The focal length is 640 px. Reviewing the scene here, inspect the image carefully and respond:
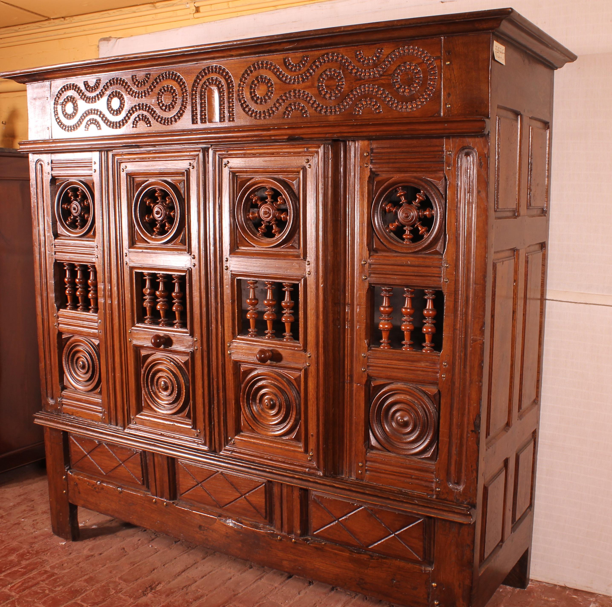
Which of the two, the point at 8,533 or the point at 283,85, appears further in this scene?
the point at 8,533

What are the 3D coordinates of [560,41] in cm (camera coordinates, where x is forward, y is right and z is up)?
(291, 116, 119)

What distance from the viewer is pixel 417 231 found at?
2.64 m

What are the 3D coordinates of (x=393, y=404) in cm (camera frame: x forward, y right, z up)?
(259, 35, -41)

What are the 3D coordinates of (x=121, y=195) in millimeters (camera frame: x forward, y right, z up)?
(3064, -880, 514)

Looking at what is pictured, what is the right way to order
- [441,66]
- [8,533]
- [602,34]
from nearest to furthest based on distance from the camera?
[441,66] < [602,34] < [8,533]

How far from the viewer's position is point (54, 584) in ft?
10.2

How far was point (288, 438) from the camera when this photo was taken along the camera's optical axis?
282 centimetres

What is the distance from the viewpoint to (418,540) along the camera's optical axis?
261cm

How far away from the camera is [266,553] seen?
296cm

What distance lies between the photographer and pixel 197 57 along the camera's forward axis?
2727 millimetres

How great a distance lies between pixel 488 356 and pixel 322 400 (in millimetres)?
704

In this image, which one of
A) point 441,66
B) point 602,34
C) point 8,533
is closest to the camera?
point 441,66

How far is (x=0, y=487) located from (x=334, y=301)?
297 centimetres

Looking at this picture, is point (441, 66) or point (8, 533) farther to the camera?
point (8, 533)

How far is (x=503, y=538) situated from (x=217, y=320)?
161 cm

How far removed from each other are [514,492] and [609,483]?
499mm

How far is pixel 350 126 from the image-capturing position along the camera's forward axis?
2.45 meters

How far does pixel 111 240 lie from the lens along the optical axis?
313 centimetres

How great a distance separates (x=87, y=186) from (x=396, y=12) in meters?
1.79

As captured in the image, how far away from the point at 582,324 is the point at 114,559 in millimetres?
2620

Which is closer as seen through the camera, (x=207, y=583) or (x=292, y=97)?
(x=292, y=97)

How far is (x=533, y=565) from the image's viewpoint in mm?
3229
